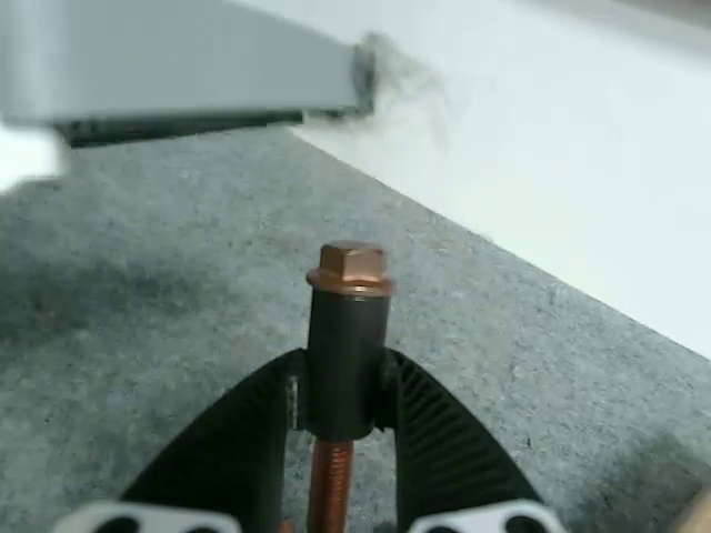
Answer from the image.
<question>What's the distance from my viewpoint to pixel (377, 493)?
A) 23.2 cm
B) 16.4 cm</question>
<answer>A) 23.2 cm</answer>
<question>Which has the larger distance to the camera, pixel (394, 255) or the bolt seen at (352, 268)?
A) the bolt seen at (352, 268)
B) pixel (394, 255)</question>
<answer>B) pixel (394, 255)</answer>
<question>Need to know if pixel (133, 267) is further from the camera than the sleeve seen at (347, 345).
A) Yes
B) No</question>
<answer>A) Yes</answer>
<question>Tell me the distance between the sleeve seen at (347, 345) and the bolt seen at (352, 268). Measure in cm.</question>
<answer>1.8 cm</answer>
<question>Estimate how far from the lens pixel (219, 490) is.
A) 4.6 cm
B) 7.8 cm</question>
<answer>B) 7.8 cm</answer>
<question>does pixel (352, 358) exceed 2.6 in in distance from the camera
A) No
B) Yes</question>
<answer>B) Yes</answer>
